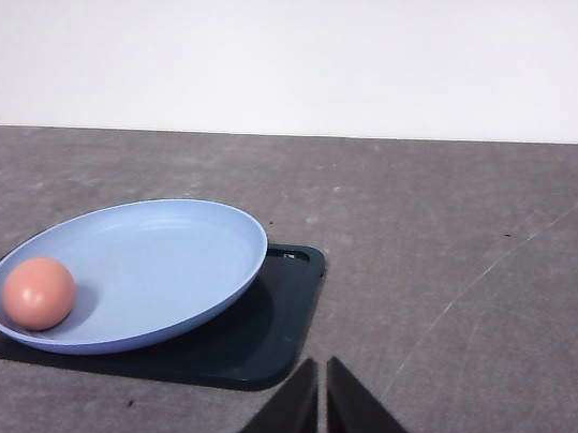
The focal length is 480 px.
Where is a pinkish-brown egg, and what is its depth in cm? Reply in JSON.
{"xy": [40, 293], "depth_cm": 31.2}
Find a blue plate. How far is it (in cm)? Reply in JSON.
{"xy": [172, 263], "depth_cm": 39.4}
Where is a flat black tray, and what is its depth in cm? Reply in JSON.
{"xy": [280, 320], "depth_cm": 33.9}
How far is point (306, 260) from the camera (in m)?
0.409
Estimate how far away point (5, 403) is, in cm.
28.3
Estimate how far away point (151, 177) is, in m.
0.587
